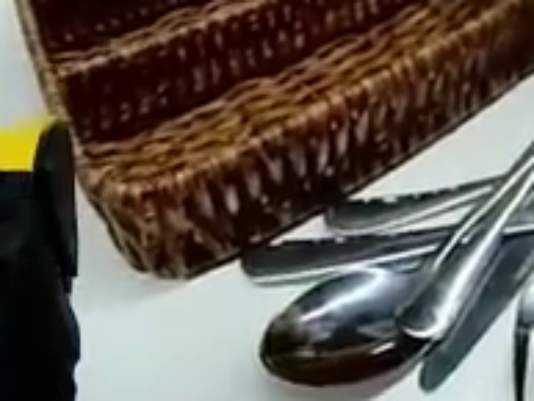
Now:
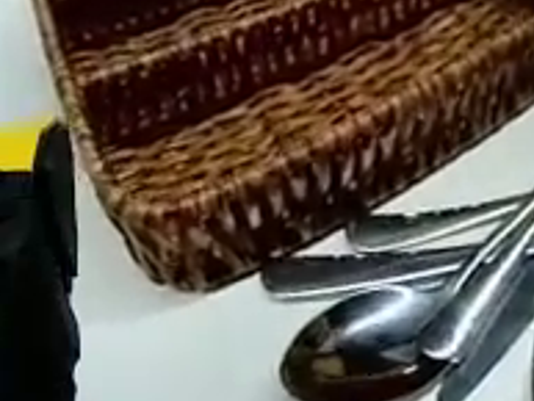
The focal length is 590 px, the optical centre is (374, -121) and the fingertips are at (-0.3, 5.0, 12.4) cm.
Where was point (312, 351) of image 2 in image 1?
[291, 331]
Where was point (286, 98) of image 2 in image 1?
[264, 90]
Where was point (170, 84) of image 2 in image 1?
[150, 78]
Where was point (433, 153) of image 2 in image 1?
[407, 139]
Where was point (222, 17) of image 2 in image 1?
[201, 15]
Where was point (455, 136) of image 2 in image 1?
[429, 122]
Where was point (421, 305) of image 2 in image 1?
[400, 285]
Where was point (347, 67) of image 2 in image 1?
[323, 60]
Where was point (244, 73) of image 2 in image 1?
[223, 67]
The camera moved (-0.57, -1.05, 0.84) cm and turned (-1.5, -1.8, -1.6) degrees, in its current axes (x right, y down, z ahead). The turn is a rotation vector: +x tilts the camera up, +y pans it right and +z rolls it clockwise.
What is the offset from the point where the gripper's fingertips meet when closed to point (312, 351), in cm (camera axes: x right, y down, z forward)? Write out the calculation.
In image 1: (291, 331)
Lens distortion: too large to triangulate
Estimated depth ≈ 13.1 cm
Right of the camera ≈ -1.8 cm
Down from the camera ≈ 13.9 cm
From the fingertips = (right, down, depth) - fingertips = (-1.8, 13.9, 13.1) - (-0.3, 5.0, 12.4) = (-1.5, 8.9, 0.7) cm
If I closed now, would that point be between the fingertips? no
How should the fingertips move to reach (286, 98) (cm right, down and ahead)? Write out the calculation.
In image 1: (264, 90)
Lens distortion: noticeable, but triangulation still works here
Without the rotation = (264, 90) rotated by (1.5, 1.8, 1.6) degrees = (278, 69)
Shift in y = 69 - 98 = -29 px
Pixels from centre = 69 - (-121) = 190 px
Depth = (focal length · move down - pixels from centre · move ahead) / shift = (590 · (-1.05) - 190 · 0.84) / (-29) = (-619.5 - 159.6) / (-29) = -779.1 / (-29) = 26.9 cm
Right of the camera ≈ -4.2 cm
Down from the camera ≈ 10.5 cm
From the fingertips = (right, down, depth) - fingertips = (-4.2, 10.5, 26.9) - (-0.3, 5.0, 12.4) = (-3.9, 5.5, 14.5) cm
If I closed now, would that point be between the fingertips? no
